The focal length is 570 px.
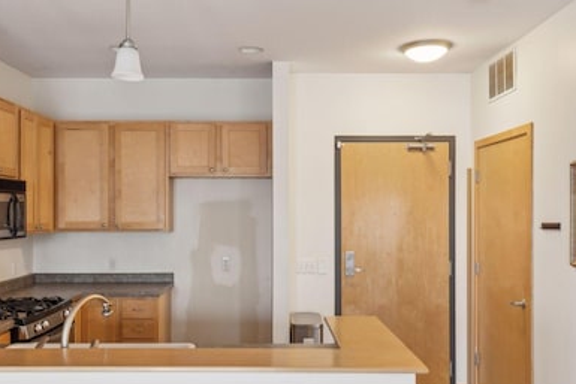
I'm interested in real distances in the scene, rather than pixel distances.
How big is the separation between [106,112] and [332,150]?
1971mm

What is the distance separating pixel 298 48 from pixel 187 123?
1.16 m

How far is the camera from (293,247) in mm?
4666

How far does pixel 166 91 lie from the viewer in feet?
16.2

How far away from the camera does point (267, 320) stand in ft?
16.2

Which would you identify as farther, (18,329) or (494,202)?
(494,202)

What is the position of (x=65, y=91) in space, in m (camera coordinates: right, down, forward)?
(-1.94, -0.87, 4.92)

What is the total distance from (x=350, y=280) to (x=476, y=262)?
3.31ft

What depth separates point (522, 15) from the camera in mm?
3480

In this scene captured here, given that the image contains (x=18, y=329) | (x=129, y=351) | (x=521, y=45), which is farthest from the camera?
(x=521, y=45)

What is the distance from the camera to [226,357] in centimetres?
193

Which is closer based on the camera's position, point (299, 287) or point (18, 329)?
point (18, 329)

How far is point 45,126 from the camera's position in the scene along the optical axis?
174 inches

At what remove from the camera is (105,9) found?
10.8 ft

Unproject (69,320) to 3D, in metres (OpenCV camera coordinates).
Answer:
(-0.79, 0.47, 2.01)

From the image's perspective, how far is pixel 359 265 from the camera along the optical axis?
4725 millimetres

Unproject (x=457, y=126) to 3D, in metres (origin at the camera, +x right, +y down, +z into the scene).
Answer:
(1.39, -0.54, 4.83)

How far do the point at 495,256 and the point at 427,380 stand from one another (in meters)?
1.26

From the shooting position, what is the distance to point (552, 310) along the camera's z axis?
3.42 metres

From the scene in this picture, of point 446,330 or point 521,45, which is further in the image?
point 446,330

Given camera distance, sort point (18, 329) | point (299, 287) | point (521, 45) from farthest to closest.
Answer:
point (299, 287), point (521, 45), point (18, 329)

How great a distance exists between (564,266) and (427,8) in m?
1.66

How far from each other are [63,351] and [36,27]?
238cm
